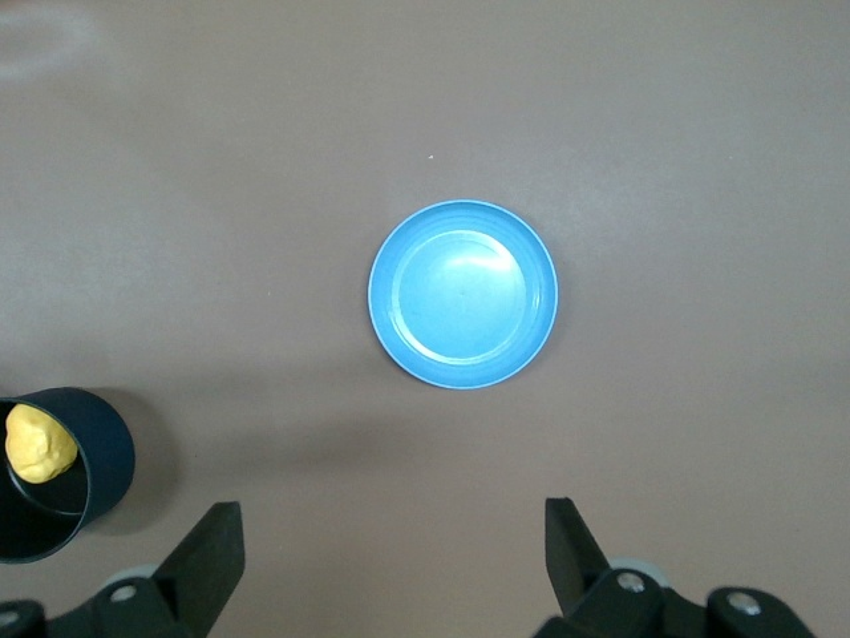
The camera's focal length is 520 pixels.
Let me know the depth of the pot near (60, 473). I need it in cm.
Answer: I'd say 56.4 cm.
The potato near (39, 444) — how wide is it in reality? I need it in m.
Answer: That'd be about 0.080 m.
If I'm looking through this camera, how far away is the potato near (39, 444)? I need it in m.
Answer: I'd say 0.538 m.
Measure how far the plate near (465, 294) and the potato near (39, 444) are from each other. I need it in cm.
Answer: About 47.8 cm.
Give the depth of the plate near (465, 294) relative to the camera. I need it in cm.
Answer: Its depth is about 54.9 cm.
